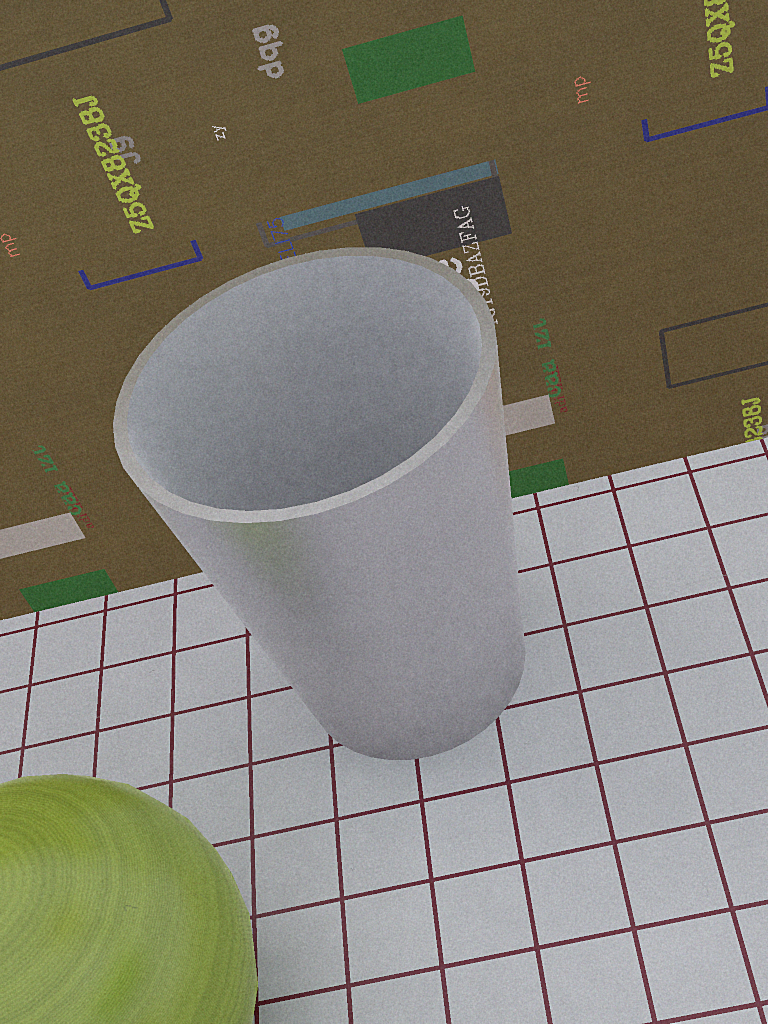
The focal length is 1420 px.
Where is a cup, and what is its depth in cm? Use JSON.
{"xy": [322, 420], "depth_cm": 33.9}
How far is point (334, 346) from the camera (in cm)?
32.6
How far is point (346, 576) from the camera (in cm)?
27.6
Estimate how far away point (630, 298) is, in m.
0.77
